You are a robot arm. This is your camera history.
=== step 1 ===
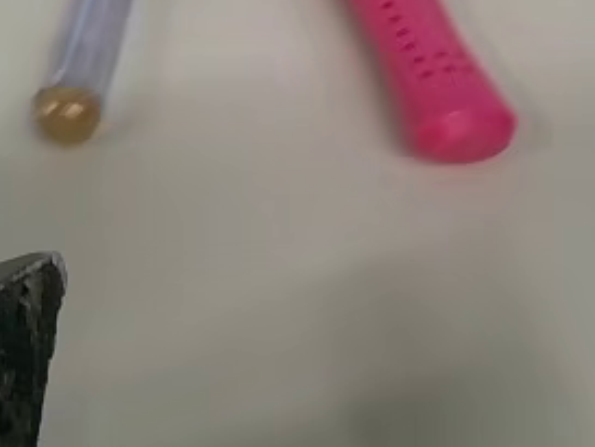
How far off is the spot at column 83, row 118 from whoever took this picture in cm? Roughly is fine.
16
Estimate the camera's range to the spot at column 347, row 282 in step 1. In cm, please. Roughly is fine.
16
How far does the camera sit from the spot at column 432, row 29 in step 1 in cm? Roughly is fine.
18
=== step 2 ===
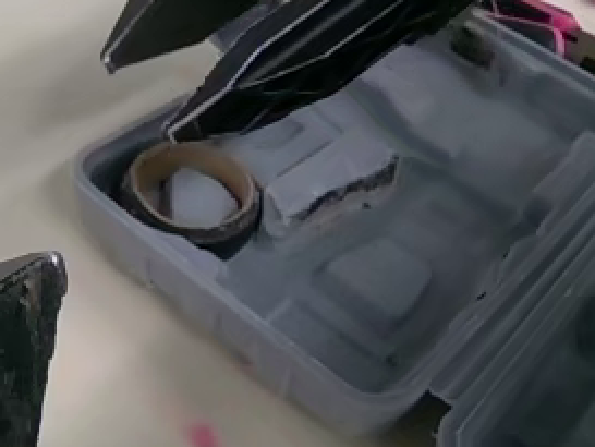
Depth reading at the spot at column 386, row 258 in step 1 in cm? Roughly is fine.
16
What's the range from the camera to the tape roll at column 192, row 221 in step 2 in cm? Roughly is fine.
25
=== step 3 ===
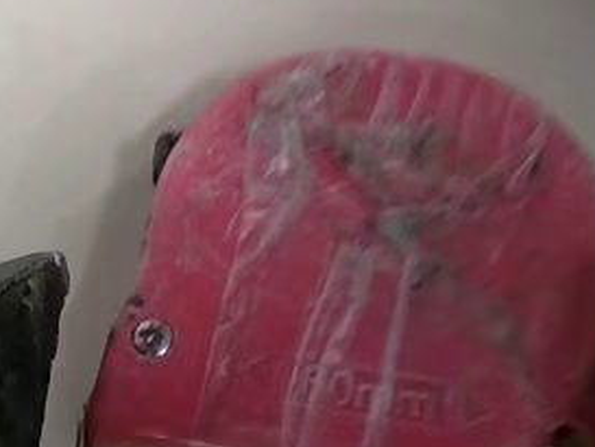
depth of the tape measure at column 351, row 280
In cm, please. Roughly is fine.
9
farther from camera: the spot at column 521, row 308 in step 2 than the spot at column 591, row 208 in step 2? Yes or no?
No.
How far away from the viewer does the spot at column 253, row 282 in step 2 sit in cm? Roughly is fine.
24
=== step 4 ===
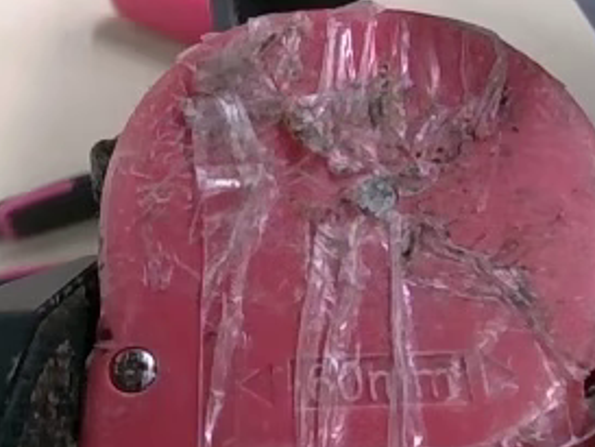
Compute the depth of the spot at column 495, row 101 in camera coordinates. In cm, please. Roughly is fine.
10
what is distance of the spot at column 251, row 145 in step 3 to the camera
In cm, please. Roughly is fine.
10
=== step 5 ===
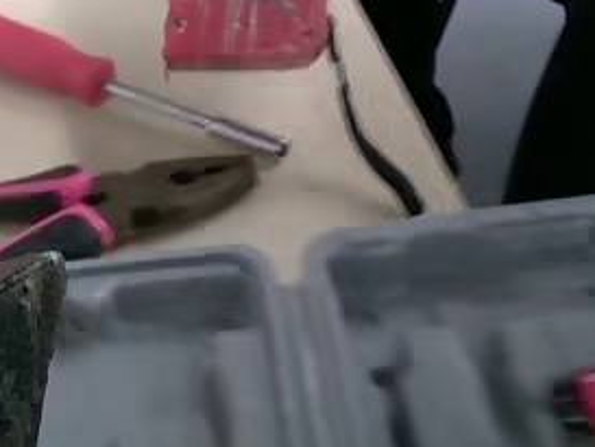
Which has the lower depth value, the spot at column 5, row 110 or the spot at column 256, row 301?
spot at column 256, row 301
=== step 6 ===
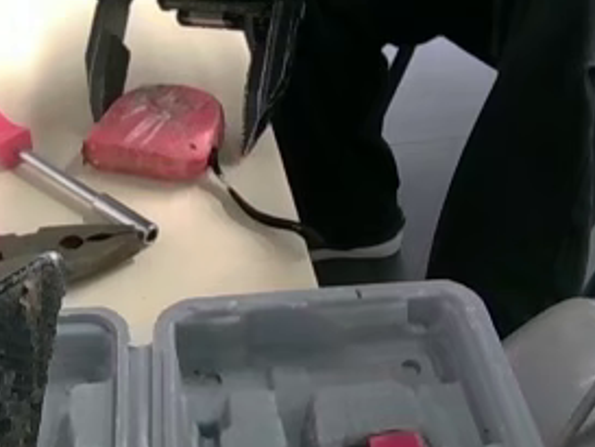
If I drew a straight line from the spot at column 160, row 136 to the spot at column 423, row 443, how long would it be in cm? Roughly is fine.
19
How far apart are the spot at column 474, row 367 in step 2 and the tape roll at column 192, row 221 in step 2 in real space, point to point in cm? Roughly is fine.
9
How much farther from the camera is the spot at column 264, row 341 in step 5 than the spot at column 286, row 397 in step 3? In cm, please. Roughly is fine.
15
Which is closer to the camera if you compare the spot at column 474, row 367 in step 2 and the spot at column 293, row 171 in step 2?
spot at column 474, row 367 in step 2
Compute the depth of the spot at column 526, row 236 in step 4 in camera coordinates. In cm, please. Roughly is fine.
9
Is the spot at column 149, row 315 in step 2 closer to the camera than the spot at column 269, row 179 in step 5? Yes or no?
Yes.
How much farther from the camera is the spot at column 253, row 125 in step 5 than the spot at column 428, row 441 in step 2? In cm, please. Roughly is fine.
11
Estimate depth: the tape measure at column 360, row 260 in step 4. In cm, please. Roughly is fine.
9
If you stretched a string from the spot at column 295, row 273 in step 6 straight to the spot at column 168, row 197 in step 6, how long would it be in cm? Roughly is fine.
7
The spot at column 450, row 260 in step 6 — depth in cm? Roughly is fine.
87
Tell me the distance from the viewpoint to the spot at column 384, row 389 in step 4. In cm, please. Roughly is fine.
8
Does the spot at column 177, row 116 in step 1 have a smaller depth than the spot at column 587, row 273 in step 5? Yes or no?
Yes.
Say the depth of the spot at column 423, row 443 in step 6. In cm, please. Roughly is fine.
27
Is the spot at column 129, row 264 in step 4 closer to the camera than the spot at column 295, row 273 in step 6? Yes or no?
Yes.
